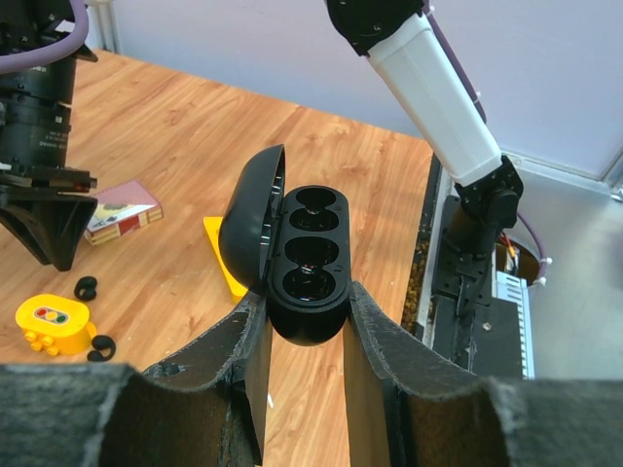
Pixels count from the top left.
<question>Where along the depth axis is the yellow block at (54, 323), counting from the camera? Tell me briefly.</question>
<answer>The yellow block at (54, 323) sits 37cm from the camera.</answer>
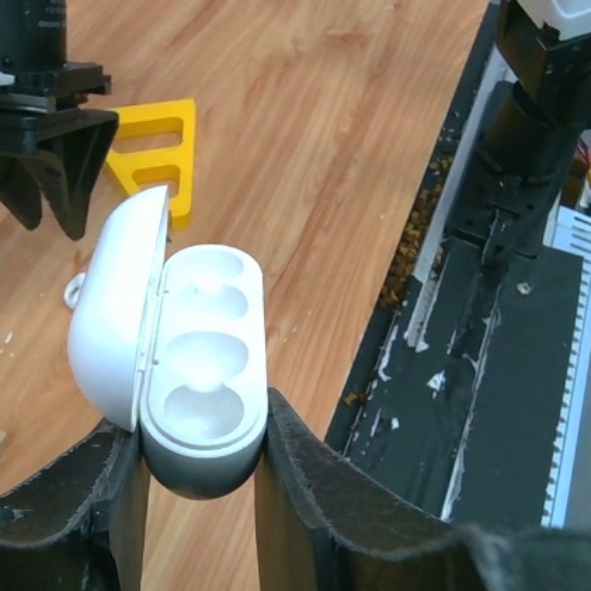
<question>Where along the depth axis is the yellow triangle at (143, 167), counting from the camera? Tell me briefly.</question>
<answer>The yellow triangle at (143, 167) sits 46cm from the camera.</answer>
